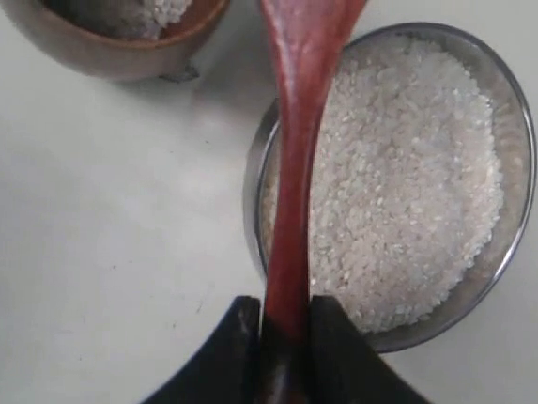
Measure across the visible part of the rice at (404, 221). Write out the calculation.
Real size ~ 12.6 cm
Edge pixels: (394, 326), (422, 41)
Apparent size = sqrt((422 - 394)**2 + (326 - 41)**2) = 286 px
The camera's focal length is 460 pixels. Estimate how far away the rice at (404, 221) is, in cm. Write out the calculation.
Distance from the camera = focal length * real size / apparent size = 460 * 12.6 / 286 = 20.3 cm
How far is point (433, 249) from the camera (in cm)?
21.0
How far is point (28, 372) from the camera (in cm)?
21.5
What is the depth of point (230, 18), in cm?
20.9
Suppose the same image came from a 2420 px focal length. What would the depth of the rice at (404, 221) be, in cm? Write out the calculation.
Distance from the camera = focal length * real size / apparent size = 2420 * 12.6 / 286 = 106.6 cm
